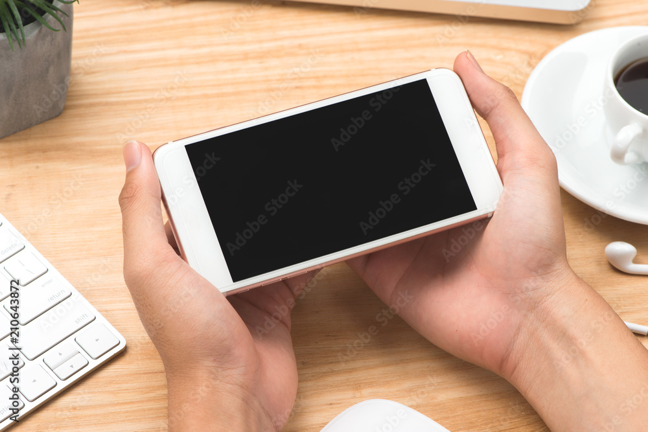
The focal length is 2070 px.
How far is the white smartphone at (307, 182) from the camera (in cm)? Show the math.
Opposite edges: (171, 226), (484, 136)
Physical size parallel to the image plane ≈ 15.6 cm
Size in the image = √((484 - 171)² + (226 - 136)²) = 326 px
Depth = focal length × physical size / size in the image = 2070 × 15.6 / 326 = 99.1 cm
